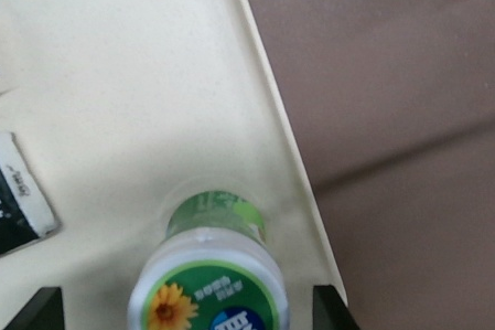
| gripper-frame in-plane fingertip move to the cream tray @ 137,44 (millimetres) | left: 31 and up: 94 |
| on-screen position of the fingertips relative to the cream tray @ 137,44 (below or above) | below |
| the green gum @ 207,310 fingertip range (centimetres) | 1.7 |
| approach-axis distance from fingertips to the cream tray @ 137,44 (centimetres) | 6.6 |
